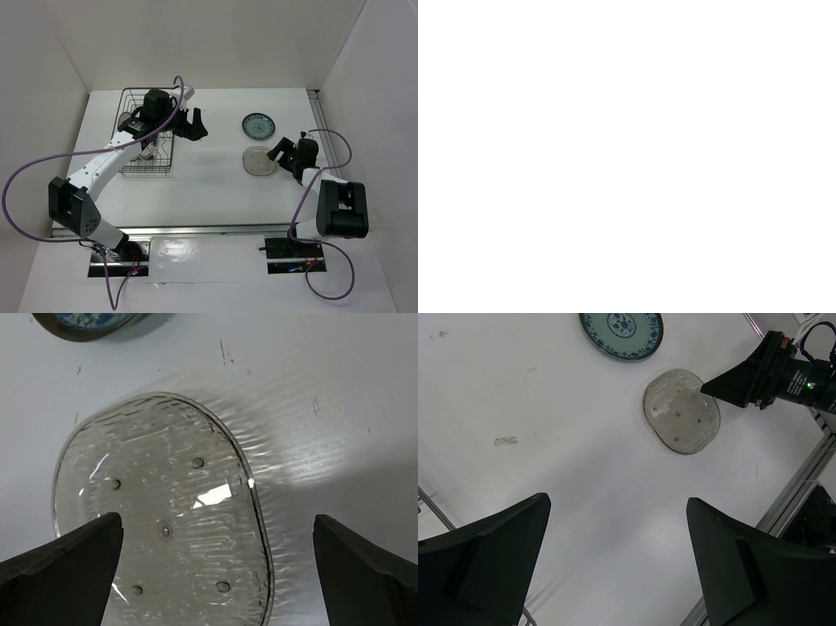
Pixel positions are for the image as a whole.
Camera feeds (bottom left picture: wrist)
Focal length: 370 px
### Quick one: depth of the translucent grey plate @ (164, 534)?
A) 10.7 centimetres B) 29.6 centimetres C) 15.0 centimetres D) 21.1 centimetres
D

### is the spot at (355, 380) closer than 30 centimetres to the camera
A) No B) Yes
B

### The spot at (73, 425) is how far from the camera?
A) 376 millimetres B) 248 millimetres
B

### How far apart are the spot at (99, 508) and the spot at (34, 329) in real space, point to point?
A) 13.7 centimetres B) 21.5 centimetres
A

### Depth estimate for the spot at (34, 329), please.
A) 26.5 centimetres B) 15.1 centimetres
A

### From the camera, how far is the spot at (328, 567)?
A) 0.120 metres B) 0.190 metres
A

